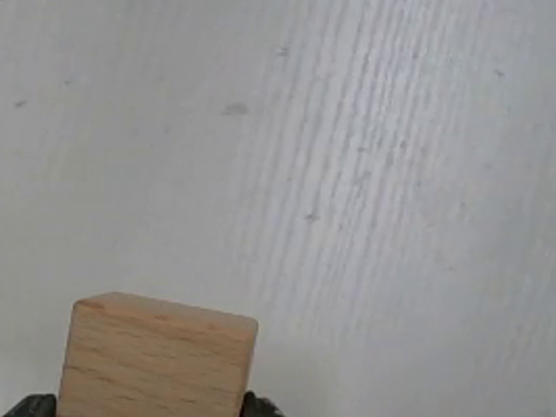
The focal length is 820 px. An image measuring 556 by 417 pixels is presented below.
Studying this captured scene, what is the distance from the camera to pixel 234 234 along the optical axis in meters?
0.232

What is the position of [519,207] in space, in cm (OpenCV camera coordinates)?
(6.2, 0.0, 22.3)

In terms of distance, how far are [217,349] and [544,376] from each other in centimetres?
12.0

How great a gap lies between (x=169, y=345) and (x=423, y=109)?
0.126 metres

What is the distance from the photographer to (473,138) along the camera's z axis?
0.227 m

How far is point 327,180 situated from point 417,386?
61 millimetres

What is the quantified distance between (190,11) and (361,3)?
0.158 ft

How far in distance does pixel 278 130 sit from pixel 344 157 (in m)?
0.020

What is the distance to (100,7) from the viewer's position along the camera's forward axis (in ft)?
0.811

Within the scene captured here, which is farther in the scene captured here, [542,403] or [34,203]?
[34,203]

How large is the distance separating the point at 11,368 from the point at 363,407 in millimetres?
105

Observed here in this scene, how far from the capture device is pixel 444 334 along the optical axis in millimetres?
220

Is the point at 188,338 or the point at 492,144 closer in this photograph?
the point at 188,338

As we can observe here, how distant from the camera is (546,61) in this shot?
0.746 feet

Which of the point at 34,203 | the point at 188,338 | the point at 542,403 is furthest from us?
the point at 34,203

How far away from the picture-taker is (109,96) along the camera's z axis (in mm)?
243

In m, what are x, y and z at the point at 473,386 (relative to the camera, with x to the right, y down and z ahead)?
(0.051, 0.047, 0.218)

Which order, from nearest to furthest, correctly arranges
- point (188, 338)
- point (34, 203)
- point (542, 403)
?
1. point (188, 338)
2. point (542, 403)
3. point (34, 203)

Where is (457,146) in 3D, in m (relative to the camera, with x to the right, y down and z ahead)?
(0.047, -0.015, 0.227)

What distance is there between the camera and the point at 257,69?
0.238 metres

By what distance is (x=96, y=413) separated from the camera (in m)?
0.127

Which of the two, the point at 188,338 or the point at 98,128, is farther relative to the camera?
the point at 98,128

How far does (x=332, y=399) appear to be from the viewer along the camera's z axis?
222mm
